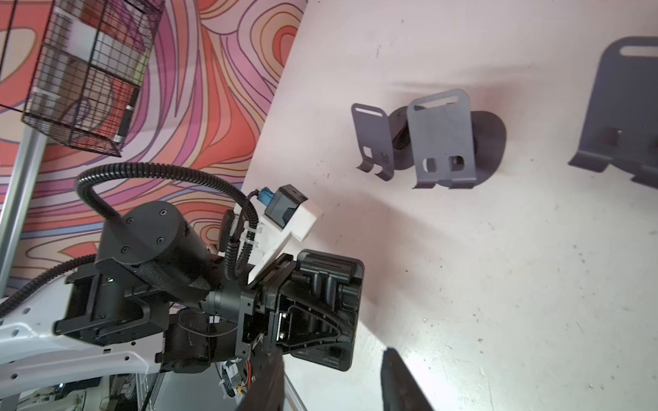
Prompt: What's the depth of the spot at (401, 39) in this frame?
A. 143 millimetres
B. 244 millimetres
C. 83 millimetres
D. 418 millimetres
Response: D

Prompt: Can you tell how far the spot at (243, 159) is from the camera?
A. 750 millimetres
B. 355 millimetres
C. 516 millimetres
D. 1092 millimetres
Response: A

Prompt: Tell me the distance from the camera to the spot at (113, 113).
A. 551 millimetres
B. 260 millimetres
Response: A

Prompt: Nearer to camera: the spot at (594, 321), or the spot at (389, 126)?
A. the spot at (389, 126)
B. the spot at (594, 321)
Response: B

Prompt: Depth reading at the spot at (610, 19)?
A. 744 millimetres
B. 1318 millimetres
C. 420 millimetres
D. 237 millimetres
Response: D

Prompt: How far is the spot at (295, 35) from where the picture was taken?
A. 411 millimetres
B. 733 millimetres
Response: B

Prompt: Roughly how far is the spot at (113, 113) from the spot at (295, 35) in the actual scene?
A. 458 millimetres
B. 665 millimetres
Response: A

